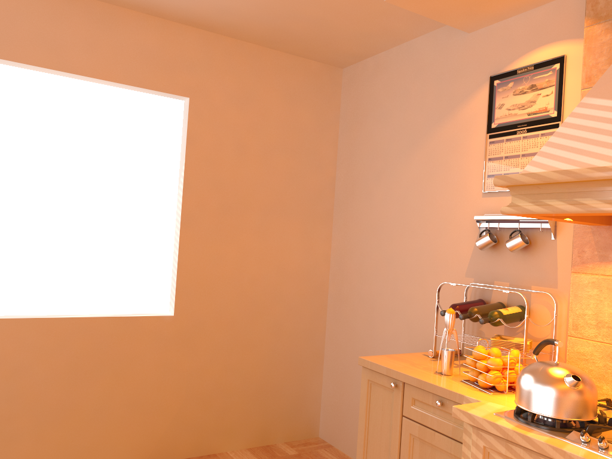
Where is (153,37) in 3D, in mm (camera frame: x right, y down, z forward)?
(-915, -1152, 3187)

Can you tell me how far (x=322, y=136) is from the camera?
383cm

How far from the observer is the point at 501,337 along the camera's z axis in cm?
241

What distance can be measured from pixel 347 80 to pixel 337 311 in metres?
1.67

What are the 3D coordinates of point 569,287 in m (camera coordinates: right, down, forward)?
(1.14, 0.25, 2.30)

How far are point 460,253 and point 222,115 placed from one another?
1.72 m

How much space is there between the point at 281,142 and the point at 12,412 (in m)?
2.26

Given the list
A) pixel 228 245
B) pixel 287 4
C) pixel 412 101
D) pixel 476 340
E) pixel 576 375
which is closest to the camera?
pixel 576 375

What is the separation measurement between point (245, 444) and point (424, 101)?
249 cm

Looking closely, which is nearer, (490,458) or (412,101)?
(490,458)

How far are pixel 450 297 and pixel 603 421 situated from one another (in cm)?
122

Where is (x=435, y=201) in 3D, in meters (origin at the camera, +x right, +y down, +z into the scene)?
(0.74, -0.16, 3.02)

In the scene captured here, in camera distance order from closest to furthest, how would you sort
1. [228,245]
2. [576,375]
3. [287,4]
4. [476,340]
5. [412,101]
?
[576,375] → [476,340] → [287,4] → [412,101] → [228,245]

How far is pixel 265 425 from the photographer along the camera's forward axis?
362 cm

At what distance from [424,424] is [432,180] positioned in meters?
1.42

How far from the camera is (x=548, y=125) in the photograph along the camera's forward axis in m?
2.44

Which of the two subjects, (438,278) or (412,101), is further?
(412,101)

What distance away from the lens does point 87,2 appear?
2.99m

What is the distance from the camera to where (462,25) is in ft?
9.19

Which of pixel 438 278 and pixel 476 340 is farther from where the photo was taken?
pixel 438 278

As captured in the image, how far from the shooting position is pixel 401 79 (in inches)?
132

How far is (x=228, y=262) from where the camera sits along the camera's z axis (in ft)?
11.4

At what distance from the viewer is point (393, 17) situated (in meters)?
2.98
